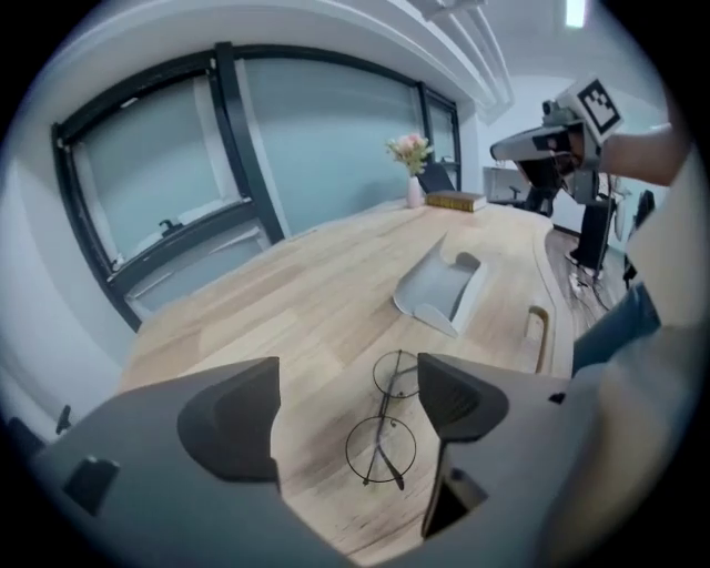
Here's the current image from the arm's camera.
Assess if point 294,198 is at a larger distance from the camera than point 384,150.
No.
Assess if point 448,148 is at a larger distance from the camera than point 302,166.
Yes.
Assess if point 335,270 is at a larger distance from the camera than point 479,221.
No.
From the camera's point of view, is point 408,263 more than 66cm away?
No.
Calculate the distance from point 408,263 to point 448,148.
It's about 258.5cm.
